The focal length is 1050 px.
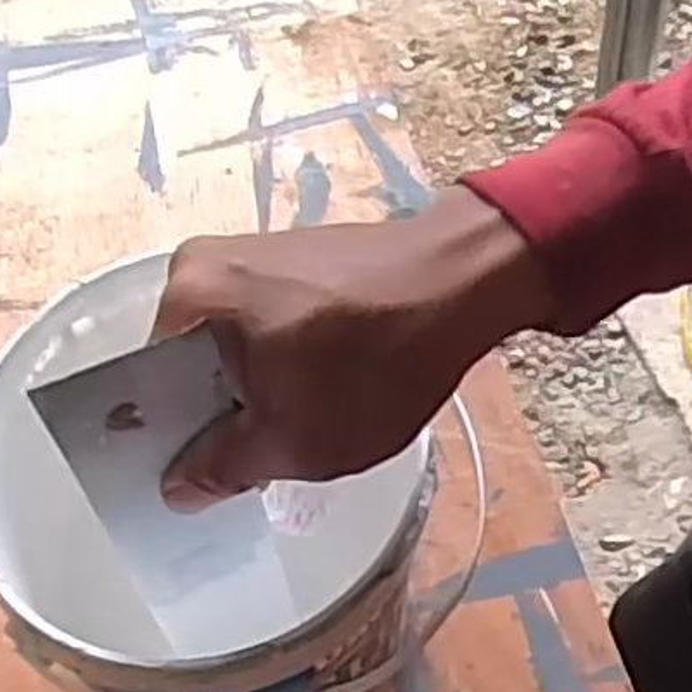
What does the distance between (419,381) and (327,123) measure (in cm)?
46.3

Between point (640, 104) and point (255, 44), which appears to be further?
point (255, 44)

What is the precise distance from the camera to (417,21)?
6.249 ft

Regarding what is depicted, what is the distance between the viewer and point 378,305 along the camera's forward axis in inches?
11.68

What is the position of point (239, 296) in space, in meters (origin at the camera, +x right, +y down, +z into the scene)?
(-0.030, -0.014, 0.299)

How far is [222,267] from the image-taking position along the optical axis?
0.307 meters

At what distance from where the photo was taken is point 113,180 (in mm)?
708

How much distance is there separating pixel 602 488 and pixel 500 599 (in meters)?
0.903

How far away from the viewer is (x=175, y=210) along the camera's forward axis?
2.286 feet

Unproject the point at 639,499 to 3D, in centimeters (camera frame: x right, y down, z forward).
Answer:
(38.8, 20.3, 141.0)

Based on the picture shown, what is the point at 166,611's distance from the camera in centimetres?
41.1

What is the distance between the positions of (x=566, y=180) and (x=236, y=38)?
0.528 m

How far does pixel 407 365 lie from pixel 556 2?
1.767 metres

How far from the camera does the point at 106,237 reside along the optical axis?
2.263 ft

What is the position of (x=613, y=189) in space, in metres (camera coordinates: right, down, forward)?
(0.077, -0.045, 0.304)

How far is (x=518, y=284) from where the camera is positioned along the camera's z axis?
0.306 metres

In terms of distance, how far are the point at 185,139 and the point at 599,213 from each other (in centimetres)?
47.5

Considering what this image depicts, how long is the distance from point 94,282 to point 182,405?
11.9 cm

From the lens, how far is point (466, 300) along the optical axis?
0.302 metres
